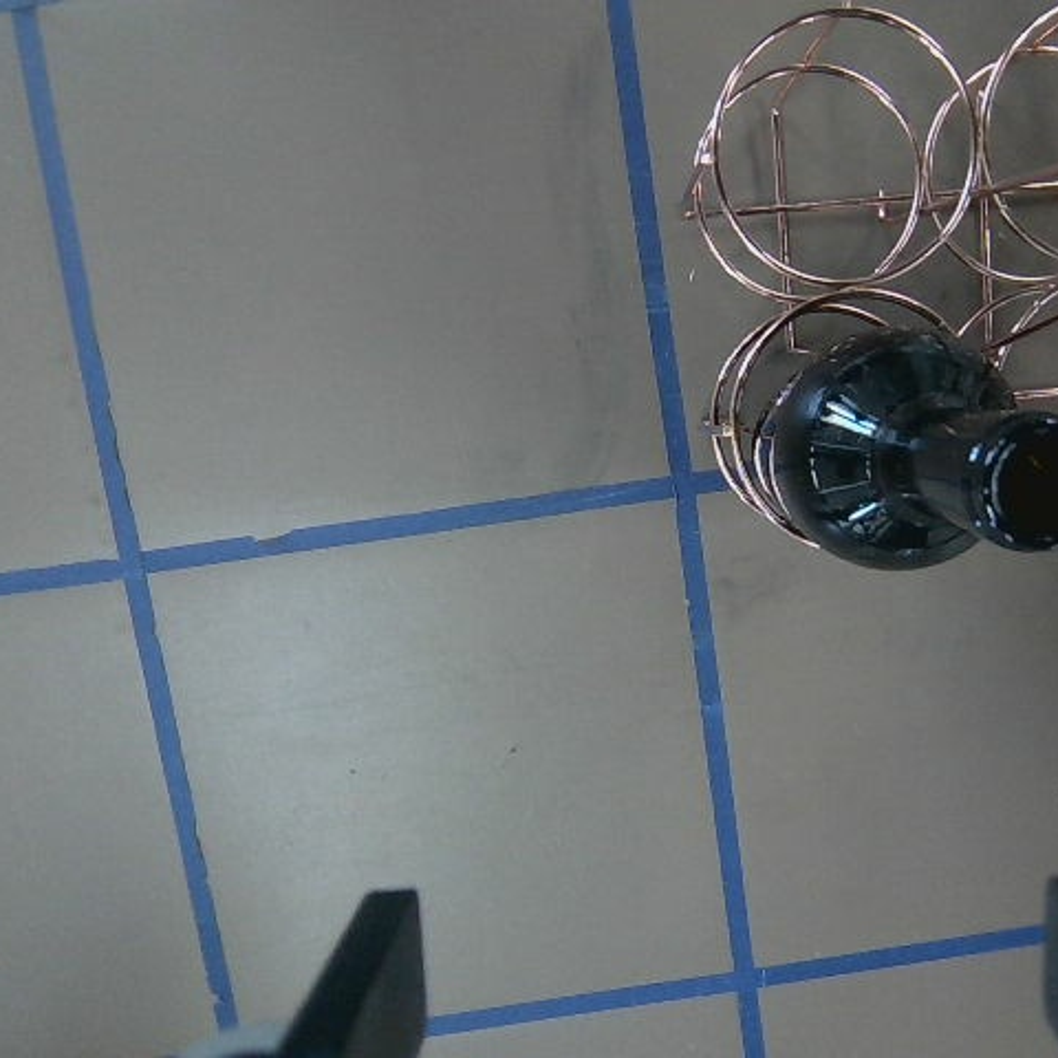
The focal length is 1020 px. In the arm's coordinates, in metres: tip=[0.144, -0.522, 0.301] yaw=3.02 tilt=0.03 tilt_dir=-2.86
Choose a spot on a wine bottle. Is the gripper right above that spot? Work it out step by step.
Wine bottle: pixel (902, 457)
Spot straight below the gripper: (661, 605)
Offset right in the picture ≈ 0.055 m
Offset up in the picture ≈ 0.068 m
Picture right, in the arm's axes = (cos(yaw), sin(yaw)) = (cos(3.02), sin(3.02)) = (-0.993, 0.121)
Picture up, in the arm's axes = (-sin(yaw), cos(yaw)) = (-0.121, -0.993)
Move = offset right × picture right + offset up × picture up = 0.055 × (-0.993, 0.121) + 0.068 × (-0.121, -0.993) = (-0.063, -0.061) m
New position = tip + move = (0.144, -0.522) + (-0.063, -0.061) = (0.081, -0.583) m
Distance to move = √((-0.063)² + (-0.061)²) = 0.088 m
Lined up (within 0.02 m)? 0.088 ≥ 0.02, so no
